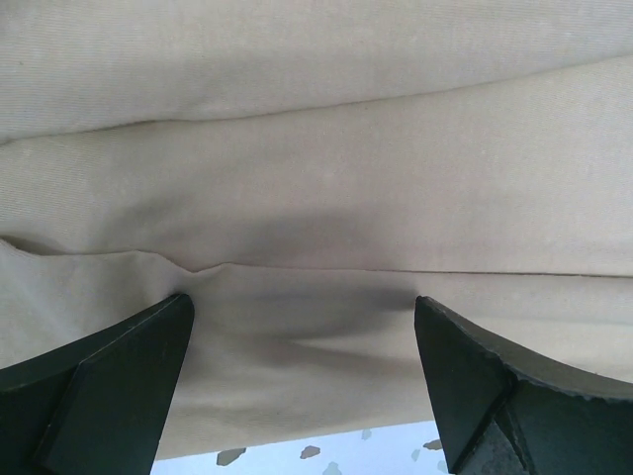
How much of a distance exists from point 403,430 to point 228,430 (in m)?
0.086

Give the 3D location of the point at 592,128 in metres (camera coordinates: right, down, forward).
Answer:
(0.112, -0.047, 0.158)

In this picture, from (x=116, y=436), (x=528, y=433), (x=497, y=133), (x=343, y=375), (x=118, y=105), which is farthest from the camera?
(x=343, y=375)

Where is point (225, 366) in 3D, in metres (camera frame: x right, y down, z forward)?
(-0.041, 0.053, 0.161)

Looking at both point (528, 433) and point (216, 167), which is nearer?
point (528, 433)

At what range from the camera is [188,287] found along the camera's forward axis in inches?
5.86

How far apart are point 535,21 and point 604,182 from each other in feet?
0.266

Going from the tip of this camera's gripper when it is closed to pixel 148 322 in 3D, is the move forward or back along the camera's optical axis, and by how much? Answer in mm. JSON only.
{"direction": "back", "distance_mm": 37}

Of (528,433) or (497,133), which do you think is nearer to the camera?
(528,433)

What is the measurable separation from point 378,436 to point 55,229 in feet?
0.553

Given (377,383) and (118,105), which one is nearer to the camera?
(118,105)

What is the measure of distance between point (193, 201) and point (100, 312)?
56 mm

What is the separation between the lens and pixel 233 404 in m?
0.171

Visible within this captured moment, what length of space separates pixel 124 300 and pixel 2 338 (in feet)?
0.156

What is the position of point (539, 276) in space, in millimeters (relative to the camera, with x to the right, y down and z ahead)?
(97, 16, 171)

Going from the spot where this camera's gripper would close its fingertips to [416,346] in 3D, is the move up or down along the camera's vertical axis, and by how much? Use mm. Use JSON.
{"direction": "down", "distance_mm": 23}

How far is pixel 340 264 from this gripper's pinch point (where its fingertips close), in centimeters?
2.3

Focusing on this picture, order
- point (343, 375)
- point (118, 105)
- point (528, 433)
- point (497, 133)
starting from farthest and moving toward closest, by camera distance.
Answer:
point (343, 375) → point (497, 133) → point (118, 105) → point (528, 433)

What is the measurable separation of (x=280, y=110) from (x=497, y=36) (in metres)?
0.077

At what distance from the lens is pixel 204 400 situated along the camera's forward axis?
166mm

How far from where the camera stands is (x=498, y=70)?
136mm

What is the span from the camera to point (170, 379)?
12.7cm

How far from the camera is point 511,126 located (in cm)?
15.2

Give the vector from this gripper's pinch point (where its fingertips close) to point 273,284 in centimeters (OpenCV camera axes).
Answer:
(-1.1, -0.7, 0.5)

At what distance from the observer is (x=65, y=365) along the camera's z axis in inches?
3.13

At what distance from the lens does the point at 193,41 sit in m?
0.114

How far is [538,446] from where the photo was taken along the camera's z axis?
2.57 inches
